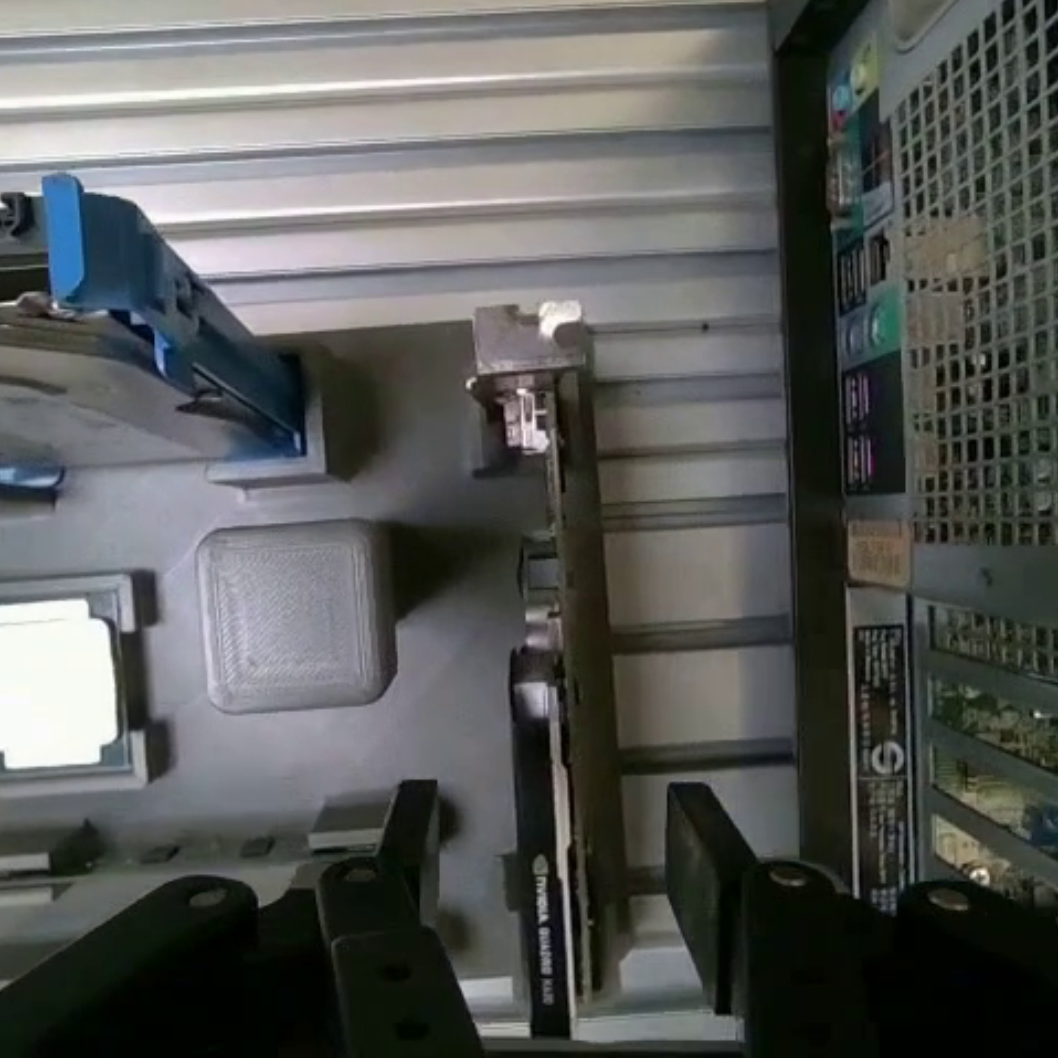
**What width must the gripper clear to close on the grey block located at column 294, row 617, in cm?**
2.9 centimeters.

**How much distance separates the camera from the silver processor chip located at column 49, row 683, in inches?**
10.1 inches.

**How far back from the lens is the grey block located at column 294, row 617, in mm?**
132 millimeters.

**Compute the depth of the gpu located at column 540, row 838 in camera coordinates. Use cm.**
20.0 centimeters.

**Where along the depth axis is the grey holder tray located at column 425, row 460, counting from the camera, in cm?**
27.2 centimeters.

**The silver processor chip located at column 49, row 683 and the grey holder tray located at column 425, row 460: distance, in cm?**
13.0 centimeters.

